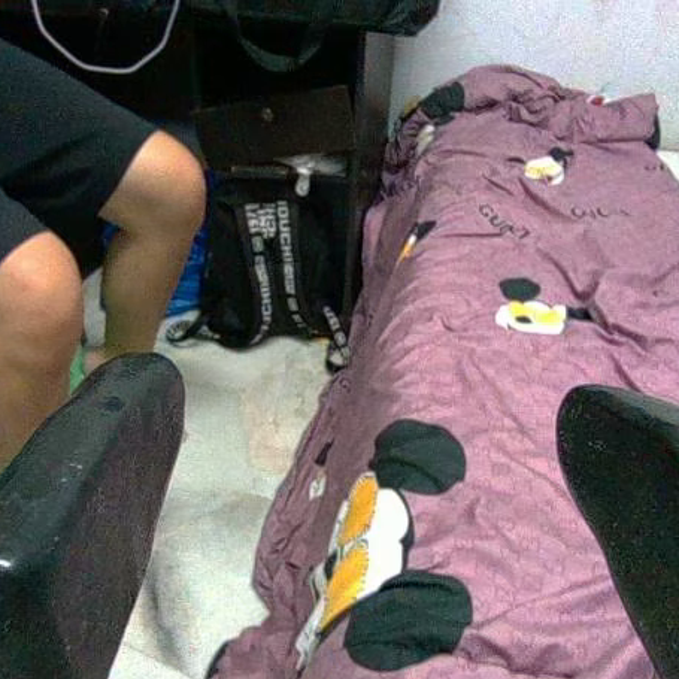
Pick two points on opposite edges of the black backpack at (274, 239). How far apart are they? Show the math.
Real span: about 34.9 cm
Opposite edges: (258, 342), (284, 183)
Span in pixels = sqrt((284 - 258)^2 + (342 - 183)^2) = 161 px
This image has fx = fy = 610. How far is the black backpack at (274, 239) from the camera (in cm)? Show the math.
Depth = focal length * real span / span in pixels = 610 * 34.9 / 161 = 132.2 cm
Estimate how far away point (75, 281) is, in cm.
61.1
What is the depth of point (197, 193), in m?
0.824
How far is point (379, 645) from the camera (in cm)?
43.8
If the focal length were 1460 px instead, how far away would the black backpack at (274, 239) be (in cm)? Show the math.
Depth = focal length * real span / span in pixels = 1460 * 34.9 / 161 = 316.5 cm
